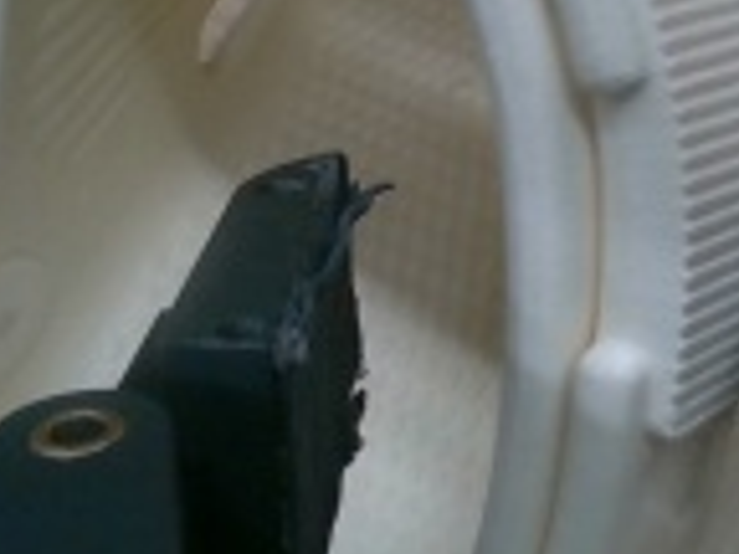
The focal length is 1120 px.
### Can you tell how far pixel column 428, row 120 is from the camera?
0.185 m.

### dist pixel column 38, row 412 to pixel column 305, row 110?
0.119 m.

### Tell me the distance from the viewpoint to pixel column 490, row 428.
0.163 m.

### What depth does the camera see pixel column 541, row 223 at?
0.078 m.

### Can you tell me whether pixel column 531, row 484 or pixel column 305, row 110 is closer to the camera?
Pixel column 531, row 484.

### Please tell me the depth of pixel column 38, row 412 as seen from the camera.
0.074 m.

### i need the depth for pixel column 603, row 43
0.077 m.

### Based on this photo, what's the distance between pixel column 531, row 484 and pixel column 541, row 223?
0.019 m.

